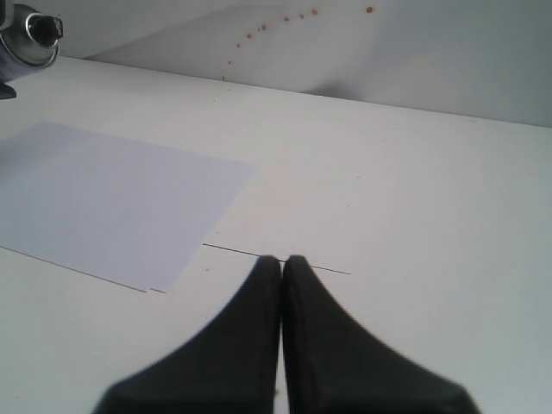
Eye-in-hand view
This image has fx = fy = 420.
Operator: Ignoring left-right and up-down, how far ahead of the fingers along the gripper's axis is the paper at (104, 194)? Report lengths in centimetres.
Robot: The paper at (104, 194): 31.8 centimetres.
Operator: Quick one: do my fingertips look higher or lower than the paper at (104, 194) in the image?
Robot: The fingertips are lower in the image.
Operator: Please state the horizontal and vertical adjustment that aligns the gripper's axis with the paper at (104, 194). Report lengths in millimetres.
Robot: You'd move 176 millimetres left and 87 millimetres down.
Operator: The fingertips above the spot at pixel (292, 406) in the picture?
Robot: Yes.
